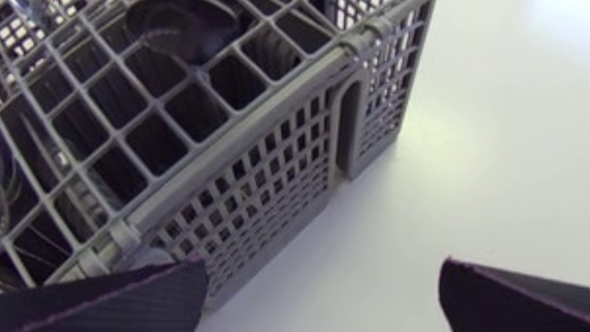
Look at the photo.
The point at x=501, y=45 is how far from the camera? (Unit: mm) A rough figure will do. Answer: 293 millimetres
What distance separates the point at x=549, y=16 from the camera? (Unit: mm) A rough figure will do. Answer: 309 millimetres
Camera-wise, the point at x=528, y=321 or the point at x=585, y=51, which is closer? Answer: The point at x=528, y=321
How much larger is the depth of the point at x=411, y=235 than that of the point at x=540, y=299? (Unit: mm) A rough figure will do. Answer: 168 millimetres
